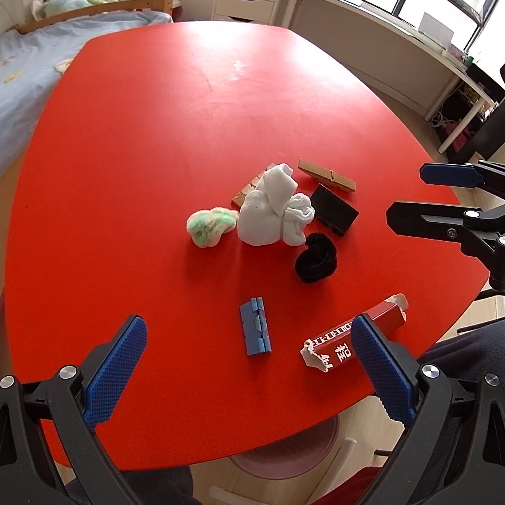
Q1. Dragging the mouse pointer from the black block at pixel 334,210 to the green-white fuzzy ball in this image, which way would it move, left or right?
A1. left

Q2. If the screen darkens row by row starting at the bottom, which of the wooden clothespin or the black fuzzy coil goes dark first?
A2. the black fuzzy coil

Q3. Starting above the green-white fuzzy ball, does the gripper need to move right in the image to reach the black block at pixel 334,210?
A3. yes

